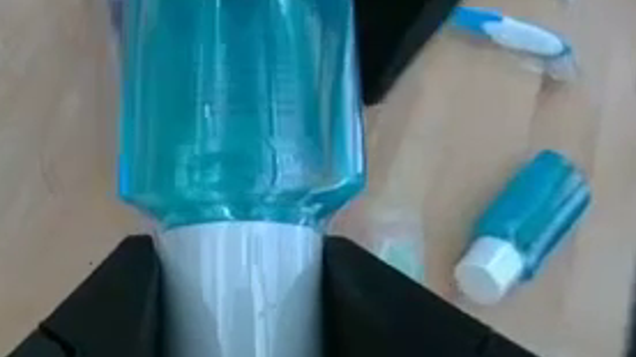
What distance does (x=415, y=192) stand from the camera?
34.9 centimetres

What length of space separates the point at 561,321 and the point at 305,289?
1.027 ft

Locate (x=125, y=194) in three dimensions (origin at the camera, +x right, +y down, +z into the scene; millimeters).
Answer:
(-26, 2, 99)

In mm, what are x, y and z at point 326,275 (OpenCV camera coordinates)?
(1, 12, 99)

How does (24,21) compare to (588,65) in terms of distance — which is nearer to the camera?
(24,21)

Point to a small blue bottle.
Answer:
(240, 58)

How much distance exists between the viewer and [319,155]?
0.322 feet

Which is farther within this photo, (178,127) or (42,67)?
(42,67)

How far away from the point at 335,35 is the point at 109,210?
6.81 inches

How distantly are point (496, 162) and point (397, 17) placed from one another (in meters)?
0.261

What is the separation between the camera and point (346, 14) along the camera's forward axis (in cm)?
11.0

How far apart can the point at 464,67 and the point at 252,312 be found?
315mm

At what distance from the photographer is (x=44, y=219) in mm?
243

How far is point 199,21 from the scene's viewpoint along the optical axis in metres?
0.099

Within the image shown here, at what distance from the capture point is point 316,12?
0.104 meters

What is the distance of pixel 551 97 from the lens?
42.5 cm

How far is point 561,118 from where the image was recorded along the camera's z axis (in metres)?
0.424
